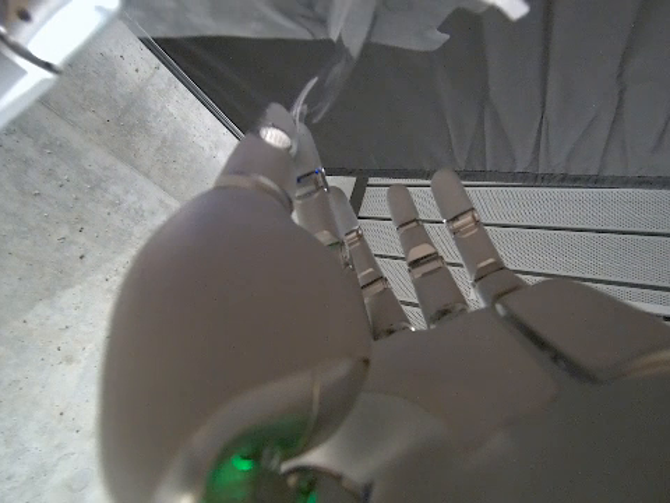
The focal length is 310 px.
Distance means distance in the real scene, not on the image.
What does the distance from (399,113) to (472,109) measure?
0.462 feet

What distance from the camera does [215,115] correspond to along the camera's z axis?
901 millimetres

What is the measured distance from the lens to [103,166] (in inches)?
29.10

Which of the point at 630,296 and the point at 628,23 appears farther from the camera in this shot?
the point at 630,296

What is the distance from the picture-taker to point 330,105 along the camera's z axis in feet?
2.227

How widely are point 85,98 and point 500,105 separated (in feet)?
2.727

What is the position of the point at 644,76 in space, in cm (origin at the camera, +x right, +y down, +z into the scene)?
(42.1, -21.9, 39.8)

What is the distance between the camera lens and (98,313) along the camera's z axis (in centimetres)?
75.7

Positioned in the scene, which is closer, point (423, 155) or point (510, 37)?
point (510, 37)

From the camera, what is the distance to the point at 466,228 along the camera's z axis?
0.139 m

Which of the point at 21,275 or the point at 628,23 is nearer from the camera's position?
the point at 628,23

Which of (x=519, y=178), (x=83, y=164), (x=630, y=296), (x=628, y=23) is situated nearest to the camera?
(x=628, y=23)

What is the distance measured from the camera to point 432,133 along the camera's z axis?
63.6 centimetres

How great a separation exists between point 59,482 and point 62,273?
1.432 feet

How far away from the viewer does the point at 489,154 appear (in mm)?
619

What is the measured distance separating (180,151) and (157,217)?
0.571 feet

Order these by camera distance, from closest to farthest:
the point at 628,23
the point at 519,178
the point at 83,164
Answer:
the point at 628,23 → the point at 519,178 → the point at 83,164

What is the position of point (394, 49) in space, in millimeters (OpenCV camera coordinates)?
(100, -305, 512)

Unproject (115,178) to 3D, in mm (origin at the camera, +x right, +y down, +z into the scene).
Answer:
(-502, -154, 757)

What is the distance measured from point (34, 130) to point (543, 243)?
1.506m

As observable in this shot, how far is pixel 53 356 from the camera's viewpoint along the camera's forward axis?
702 millimetres

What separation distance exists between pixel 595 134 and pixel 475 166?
21.4cm

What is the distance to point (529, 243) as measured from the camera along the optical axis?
119.3cm
